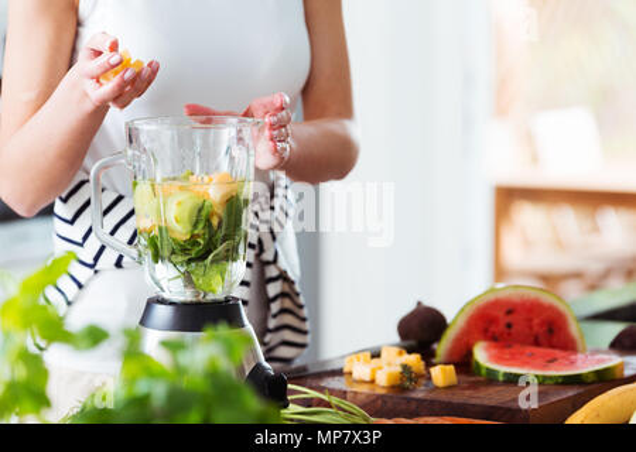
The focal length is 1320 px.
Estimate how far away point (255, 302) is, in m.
2.040
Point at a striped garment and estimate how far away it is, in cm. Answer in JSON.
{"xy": [260, 246], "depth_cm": 199.0}
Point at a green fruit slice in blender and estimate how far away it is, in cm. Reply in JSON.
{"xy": [183, 213], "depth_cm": 138.9}
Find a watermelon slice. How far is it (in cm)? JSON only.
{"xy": [543, 363], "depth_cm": 184.5}
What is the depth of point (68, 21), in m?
1.774
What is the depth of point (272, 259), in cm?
199.6
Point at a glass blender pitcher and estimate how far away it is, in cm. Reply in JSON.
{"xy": [190, 229], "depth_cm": 139.6}
